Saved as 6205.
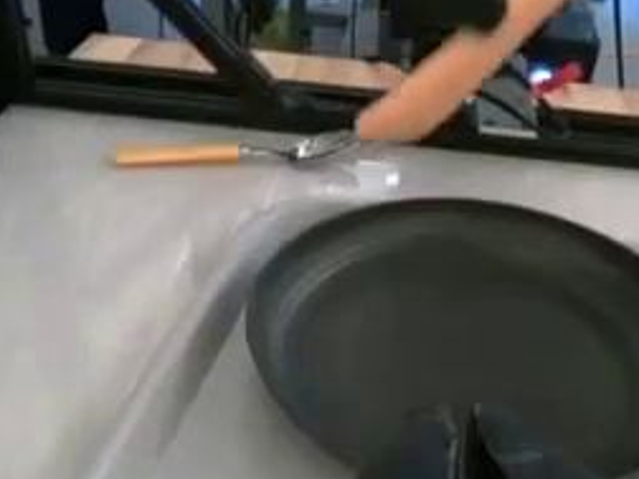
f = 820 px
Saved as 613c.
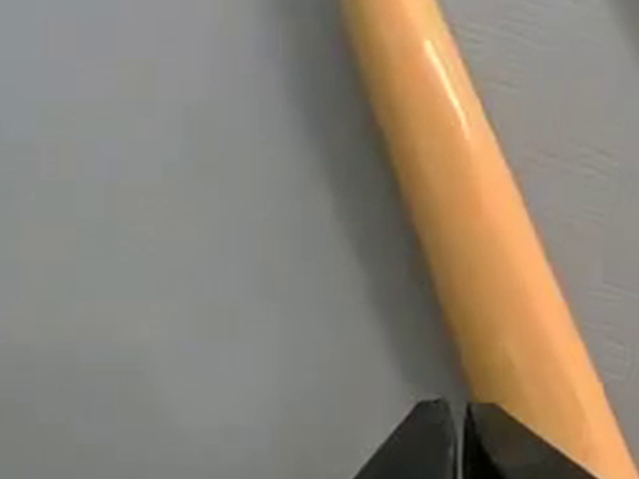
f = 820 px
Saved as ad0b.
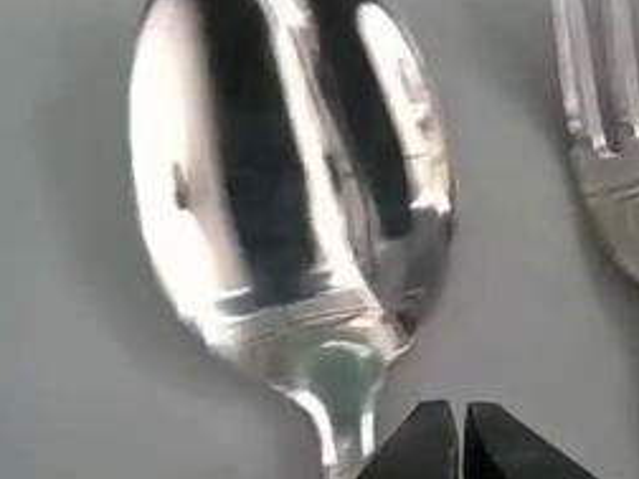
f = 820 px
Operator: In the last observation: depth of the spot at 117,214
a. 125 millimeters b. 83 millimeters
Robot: a. 125 millimeters
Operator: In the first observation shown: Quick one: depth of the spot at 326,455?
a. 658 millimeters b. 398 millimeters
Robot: b. 398 millimeters
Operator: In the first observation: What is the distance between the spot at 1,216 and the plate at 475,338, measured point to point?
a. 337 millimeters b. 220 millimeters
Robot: a. 337 millimeters
